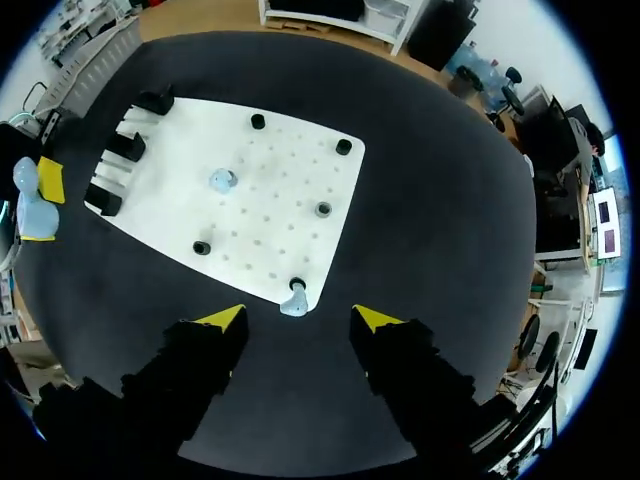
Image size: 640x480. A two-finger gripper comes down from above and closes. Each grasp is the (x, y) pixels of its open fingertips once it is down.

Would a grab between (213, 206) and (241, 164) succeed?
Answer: Yes

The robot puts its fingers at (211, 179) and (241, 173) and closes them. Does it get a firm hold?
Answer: Yes

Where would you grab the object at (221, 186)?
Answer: [[208, 185], [248, 182]]

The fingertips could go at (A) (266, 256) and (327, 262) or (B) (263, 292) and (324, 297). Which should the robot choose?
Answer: B

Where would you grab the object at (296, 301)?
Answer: [[268, 291], [319, 293]]

